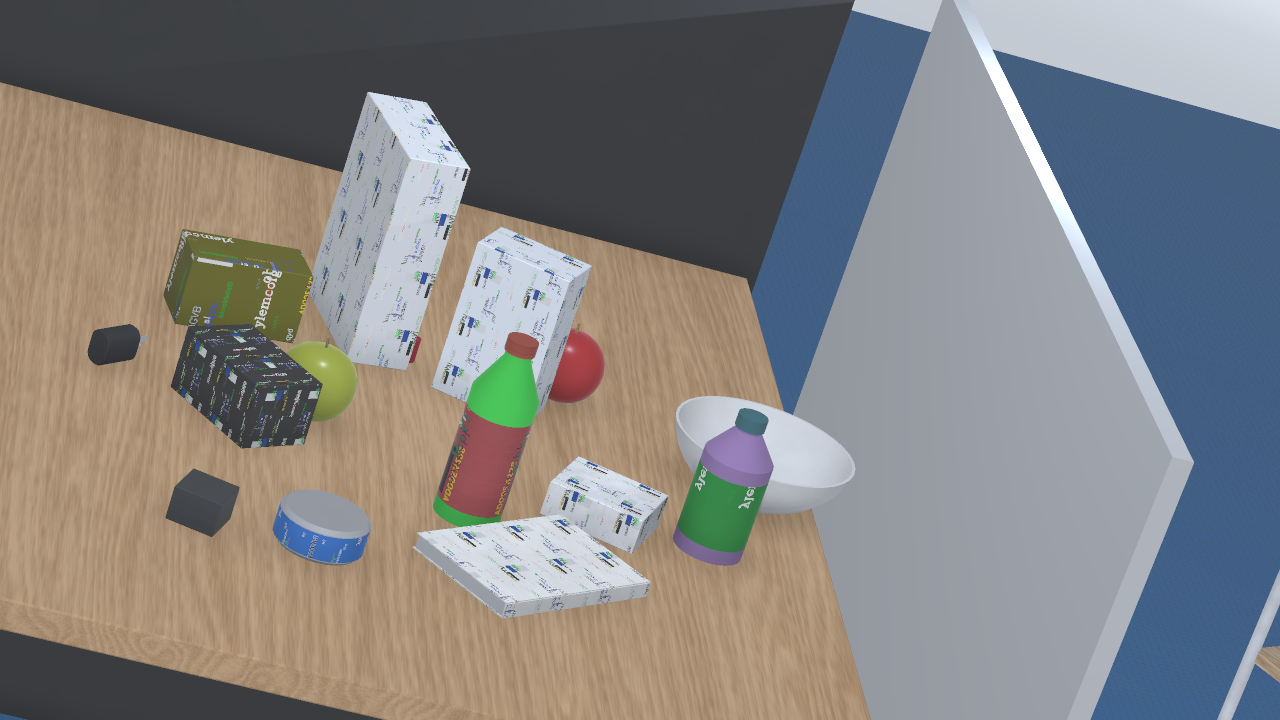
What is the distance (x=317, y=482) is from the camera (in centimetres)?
379.0

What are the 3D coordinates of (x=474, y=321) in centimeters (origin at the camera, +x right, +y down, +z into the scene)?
(-16.5, -3.8, 404.0)

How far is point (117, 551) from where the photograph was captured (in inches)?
139.16

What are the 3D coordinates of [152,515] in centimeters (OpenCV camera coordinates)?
(-43.5, 13.9, 362.0)

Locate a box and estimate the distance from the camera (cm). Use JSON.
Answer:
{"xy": [387, 230], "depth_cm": 401.4}

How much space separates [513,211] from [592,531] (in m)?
0.80

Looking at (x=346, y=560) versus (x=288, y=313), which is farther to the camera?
(x=288, y=313)

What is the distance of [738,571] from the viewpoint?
3903 millimetres

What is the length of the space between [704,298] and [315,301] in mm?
548

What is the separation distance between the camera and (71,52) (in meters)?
4.46

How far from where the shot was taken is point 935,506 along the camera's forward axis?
407.2 cm

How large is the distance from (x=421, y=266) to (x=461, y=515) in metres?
0.35

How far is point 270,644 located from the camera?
3.47 m

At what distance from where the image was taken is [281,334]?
405.9 centimetres

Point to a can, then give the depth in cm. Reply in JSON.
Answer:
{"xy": [321, 527], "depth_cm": 362.2}

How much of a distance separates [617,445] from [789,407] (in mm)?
2366

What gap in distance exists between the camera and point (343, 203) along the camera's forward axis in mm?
4140

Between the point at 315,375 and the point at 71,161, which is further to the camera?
the point at 71,161

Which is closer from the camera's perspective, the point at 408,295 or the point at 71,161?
the point at 408,295
